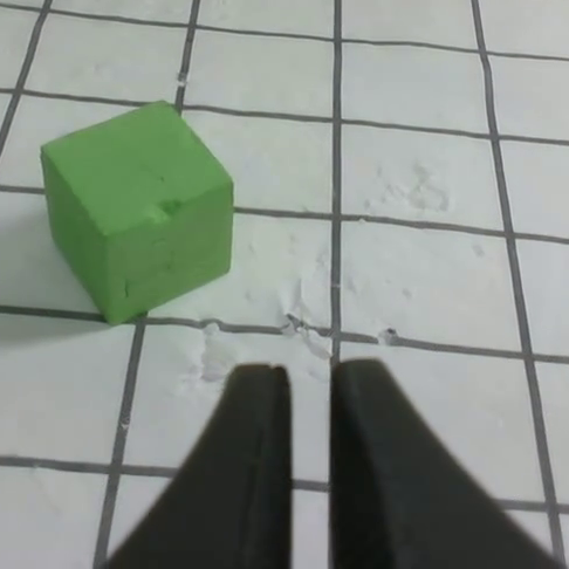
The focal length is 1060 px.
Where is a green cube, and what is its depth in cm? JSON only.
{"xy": [135, 178], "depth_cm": 24.4}
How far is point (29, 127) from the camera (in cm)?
30.6
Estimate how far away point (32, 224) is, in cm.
28.0
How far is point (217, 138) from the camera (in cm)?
30.8
